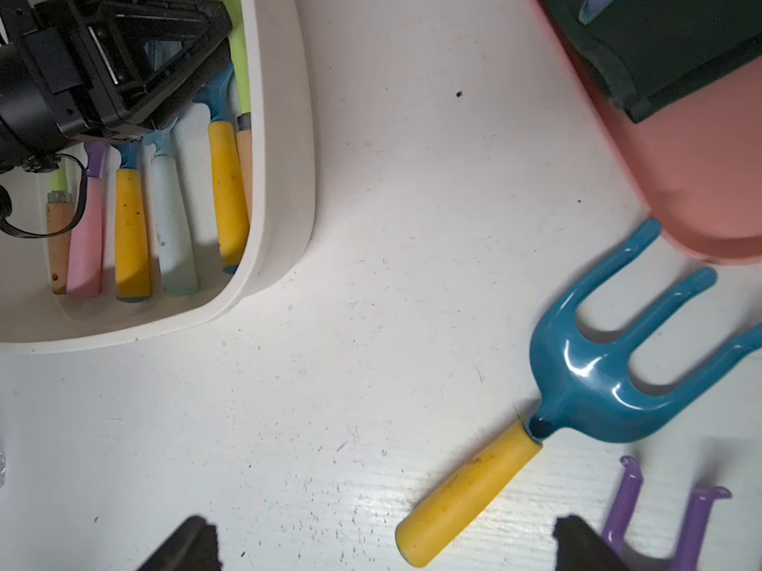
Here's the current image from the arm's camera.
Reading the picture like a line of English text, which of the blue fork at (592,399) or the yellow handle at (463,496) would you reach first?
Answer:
the yellow handle
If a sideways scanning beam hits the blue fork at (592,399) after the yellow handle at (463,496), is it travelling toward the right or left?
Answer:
right
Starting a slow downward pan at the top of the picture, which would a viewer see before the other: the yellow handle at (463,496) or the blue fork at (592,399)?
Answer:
the blue fork
